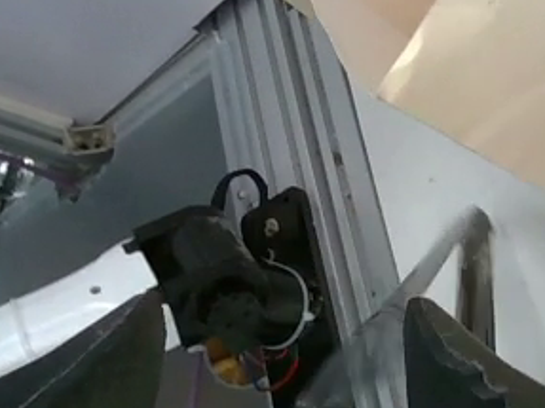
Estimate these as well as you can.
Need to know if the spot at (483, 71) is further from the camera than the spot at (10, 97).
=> No
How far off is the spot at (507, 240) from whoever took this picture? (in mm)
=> The depth at the spot at (507, 240) is 485mm.
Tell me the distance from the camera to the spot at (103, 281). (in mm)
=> In this image, the depth of the spot at (103, 281) is roughly 481mm.
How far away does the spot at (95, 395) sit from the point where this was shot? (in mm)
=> The spot at (95, 395) is at a depth of 105mm.
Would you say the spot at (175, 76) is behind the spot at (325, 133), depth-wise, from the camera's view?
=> Yes
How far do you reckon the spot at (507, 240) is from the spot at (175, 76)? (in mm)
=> The 3D distance between the spot at (507, 240) and the spot at (175, 76) comes to 419mm.
